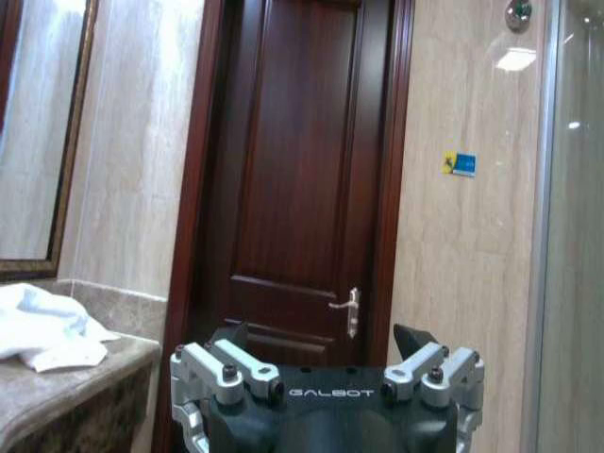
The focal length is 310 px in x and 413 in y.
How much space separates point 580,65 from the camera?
105.1 cm

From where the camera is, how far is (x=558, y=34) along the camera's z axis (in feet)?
3.575

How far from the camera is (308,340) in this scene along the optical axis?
3.776 feet

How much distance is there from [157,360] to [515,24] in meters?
1.559

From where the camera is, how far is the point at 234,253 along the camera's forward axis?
119.3 cm

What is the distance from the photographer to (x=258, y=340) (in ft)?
3.795

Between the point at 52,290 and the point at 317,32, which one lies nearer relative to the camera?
the point at 52,290

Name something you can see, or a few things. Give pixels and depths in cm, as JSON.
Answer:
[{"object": "folded white towel", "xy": [41, 326], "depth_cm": 78.2}]

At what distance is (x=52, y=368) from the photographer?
727mm

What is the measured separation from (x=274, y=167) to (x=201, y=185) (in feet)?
0.919

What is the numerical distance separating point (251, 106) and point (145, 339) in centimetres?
75.6

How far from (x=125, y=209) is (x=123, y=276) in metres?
0.181

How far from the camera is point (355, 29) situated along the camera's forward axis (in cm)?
124.4

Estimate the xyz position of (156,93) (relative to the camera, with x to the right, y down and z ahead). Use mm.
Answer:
(-560, -378, 1146)

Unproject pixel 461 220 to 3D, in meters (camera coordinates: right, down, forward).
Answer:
(0.553, -0.023, 1.092)

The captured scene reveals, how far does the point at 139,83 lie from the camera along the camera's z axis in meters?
1.148

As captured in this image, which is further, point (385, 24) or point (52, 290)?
point (385, 24)
